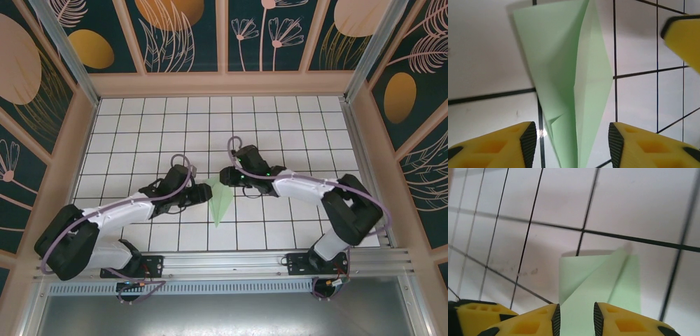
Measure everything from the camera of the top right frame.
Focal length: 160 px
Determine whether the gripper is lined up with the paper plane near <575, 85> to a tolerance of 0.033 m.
Yes.
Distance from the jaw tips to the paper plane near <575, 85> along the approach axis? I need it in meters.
Looks like 0.069 m.
